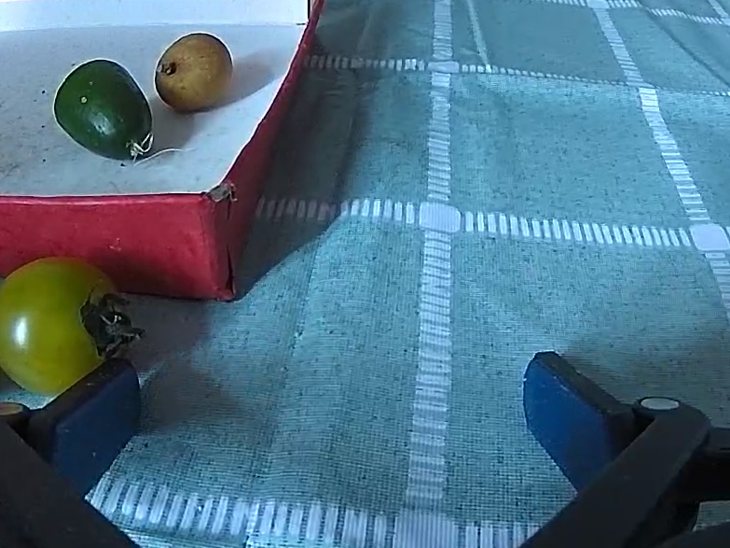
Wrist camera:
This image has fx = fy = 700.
To slip past the small brown fruit near <191, 79> without contact, should the gripper travel along the right or left part of the frame?
right

At a constant speed, which of the small brown fruit near <191, 79> or the green tomato near <57, 320> would the camera reach sooner if heading straight for it?
the green tomato

Which side of the small brown fruit near <191, 79> do I nudge, left or right, so it ends up closer to the middle of the image?
left

After exchanging the two side halves of this picture, would the right half contain the green tomato near <57, 320>?
yes

If an editor dragged the two together until they overlapped, respecting occlusion by depth, which of the small brown fruit near <191, 79> or the green tomato near <57, 320> would stay fully visible?
the green tomato

